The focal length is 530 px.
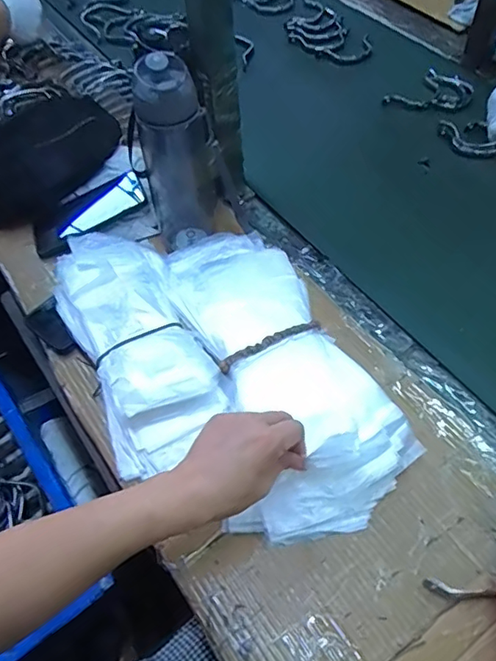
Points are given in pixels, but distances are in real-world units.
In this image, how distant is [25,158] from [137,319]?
0.354m

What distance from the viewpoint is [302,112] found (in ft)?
2.914

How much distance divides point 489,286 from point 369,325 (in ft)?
0.527

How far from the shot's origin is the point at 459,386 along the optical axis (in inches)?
22.65

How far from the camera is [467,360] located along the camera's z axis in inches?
25.51

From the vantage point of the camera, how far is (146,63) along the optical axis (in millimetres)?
529

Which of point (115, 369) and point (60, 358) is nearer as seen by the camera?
point (115, 369)

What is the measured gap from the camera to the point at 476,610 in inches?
17.45

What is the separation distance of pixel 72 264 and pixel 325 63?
2.005ft

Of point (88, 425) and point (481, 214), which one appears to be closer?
point (88, 425)

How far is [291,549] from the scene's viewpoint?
0.487 meters

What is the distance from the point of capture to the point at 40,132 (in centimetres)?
76.6

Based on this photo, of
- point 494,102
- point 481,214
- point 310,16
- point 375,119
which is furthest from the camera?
point 310,16

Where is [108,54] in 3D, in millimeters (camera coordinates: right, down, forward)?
(-266, -528, 1035)

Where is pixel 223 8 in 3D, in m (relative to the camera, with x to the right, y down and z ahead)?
(-0.026, -0.342, 0.571)

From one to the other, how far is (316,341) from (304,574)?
22.5cm

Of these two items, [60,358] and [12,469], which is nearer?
[60,358]

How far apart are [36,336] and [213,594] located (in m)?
0.381

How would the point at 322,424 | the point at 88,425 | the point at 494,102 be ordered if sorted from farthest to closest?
the point at 494,102
the point at 88,425
the point at 322,424

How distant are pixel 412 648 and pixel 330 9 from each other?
42.15 inches

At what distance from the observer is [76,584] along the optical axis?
39.8 cm

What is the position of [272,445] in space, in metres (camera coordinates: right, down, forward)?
(0.020, 0.093, 0.426)

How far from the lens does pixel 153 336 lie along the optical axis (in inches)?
23.31
